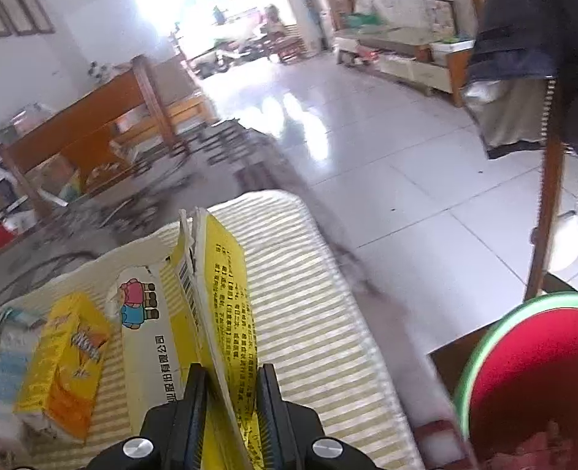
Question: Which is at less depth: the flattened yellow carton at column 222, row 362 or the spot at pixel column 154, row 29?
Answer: The flattened yellow carton at column 222, row 362.

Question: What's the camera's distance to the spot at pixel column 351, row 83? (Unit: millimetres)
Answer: Approximately 3178 millimetres.

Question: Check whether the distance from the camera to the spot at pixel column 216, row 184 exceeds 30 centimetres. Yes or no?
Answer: Yes.

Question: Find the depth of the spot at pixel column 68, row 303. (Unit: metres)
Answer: Approximately 0.299 metres.

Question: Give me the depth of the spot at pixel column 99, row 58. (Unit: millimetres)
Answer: Approximately 3029 millimetres.

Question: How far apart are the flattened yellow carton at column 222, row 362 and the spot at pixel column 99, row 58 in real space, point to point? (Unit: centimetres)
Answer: Approximately 383.6 centimetres.

